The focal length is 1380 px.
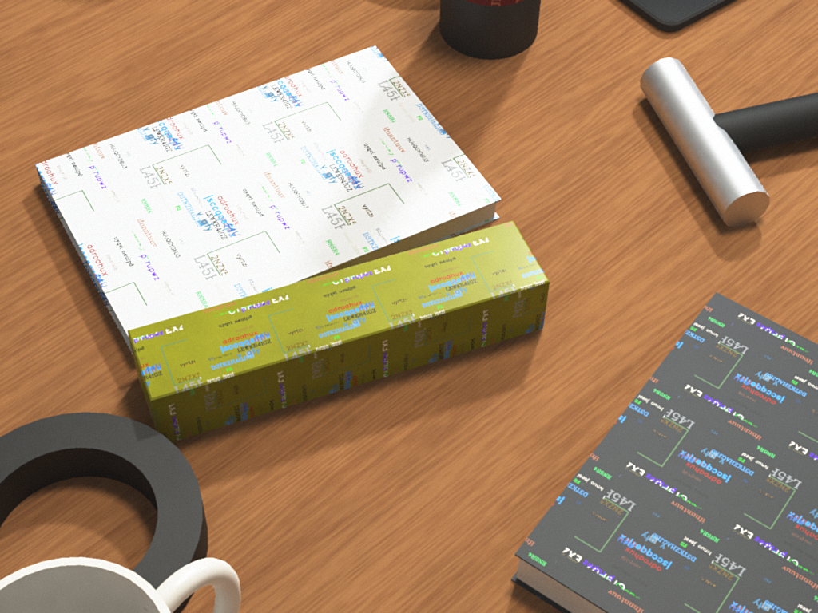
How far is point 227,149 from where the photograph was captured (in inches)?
29.50

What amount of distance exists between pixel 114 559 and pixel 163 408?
0.070 m

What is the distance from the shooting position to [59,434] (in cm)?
62.0

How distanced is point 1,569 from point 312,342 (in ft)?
0.557

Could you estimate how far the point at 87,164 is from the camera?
29.17 inches

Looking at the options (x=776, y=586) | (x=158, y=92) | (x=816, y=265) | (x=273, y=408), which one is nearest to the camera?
(x=776, y=586)

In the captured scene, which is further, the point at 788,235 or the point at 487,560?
the point at 788,235

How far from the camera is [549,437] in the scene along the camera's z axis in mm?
651

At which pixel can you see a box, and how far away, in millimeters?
(338, 330), 642 millimeters

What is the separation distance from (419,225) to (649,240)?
0.123 metres

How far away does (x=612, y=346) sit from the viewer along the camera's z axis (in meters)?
0.686

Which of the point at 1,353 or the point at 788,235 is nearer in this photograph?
the point at 1,353

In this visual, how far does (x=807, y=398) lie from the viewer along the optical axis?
63.9 cm

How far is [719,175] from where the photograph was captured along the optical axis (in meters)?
0.731

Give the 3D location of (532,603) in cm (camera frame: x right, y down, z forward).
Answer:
(5.3, 12.9, 59.6)

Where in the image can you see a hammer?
(725, 137)

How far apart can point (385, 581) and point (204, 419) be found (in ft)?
0.379

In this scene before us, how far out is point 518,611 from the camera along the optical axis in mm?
594

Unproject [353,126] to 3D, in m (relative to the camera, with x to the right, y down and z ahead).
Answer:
(-0.031, -0.100, 0.762)
